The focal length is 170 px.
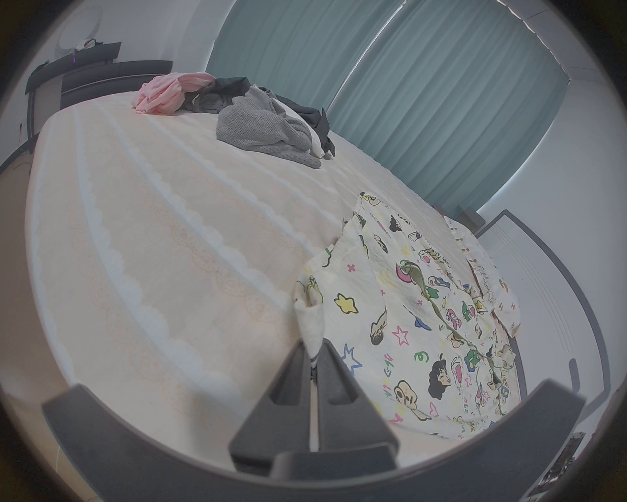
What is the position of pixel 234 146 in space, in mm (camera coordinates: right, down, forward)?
(-144, -193, 266)

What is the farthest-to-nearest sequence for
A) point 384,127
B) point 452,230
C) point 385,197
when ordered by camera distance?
1. point 384,127
2. point 452,230
3. point 385,197

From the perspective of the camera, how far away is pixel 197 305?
0.097 m

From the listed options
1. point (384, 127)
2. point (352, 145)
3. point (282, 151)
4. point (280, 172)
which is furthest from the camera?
point (384, 127)

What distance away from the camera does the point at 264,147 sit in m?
0.289

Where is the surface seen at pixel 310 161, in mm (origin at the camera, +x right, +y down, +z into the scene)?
(-5, -196, 346)

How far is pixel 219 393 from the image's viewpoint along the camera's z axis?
72 millimetres

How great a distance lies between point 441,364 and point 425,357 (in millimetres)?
37

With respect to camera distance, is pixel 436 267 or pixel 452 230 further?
pixel 452 230

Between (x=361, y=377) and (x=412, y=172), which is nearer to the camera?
(x=361, y=377)

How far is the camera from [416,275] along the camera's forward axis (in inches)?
8.11

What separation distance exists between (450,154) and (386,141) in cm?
56.7

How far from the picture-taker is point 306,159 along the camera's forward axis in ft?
1.121

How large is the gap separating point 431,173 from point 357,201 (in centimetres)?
139.6

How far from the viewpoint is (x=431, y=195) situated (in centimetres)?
130.8

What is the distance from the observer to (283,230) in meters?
0.184

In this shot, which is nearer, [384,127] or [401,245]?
[401,245]

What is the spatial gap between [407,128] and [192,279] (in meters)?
1.625

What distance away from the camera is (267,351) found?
102mm

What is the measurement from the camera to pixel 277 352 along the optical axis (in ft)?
0.341

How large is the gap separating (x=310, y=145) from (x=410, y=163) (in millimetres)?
1301

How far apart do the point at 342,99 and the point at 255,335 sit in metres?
1.645

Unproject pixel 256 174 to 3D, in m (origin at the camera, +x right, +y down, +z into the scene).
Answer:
(-0.083, -0.115, 0.233)
